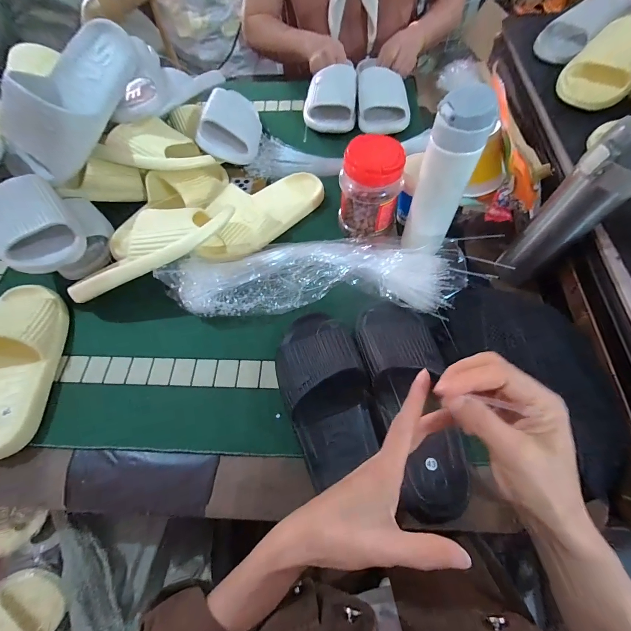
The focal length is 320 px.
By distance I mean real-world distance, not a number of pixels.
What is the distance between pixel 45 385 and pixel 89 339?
8.1cm

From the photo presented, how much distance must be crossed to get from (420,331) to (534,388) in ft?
0.70

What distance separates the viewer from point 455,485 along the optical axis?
0.36 metres

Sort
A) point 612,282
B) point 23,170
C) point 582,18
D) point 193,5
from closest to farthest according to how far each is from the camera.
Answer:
point 612,282, point 23,170, point 582,18, point 193,5

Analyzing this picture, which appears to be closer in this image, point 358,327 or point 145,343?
point 358,327

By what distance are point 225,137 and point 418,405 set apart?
576 millimetres

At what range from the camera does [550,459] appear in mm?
203

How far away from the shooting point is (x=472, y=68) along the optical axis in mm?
774

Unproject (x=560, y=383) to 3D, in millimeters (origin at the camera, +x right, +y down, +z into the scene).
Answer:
(313, 88, 405)

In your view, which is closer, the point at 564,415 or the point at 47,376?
the point at 564,415

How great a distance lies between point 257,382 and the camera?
1.421ft

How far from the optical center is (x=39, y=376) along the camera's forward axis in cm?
43.1

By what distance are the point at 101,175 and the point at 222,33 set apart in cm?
228.7

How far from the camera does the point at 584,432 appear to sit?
0.38 metres

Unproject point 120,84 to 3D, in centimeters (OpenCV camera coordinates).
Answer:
(-29.6, -34.9, 49.9)

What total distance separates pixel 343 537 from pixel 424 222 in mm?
396

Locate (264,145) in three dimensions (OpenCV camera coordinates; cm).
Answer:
(-10.5, -34.7, 67.6)

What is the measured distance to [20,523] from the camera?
44.8cm

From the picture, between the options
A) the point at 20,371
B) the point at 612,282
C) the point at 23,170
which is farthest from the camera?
the point at 23,170

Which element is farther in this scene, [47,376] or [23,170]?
[23,170]

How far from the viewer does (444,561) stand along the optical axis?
0.646 ft

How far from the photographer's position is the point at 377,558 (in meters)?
0.20

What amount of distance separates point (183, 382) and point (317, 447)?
20.7cm
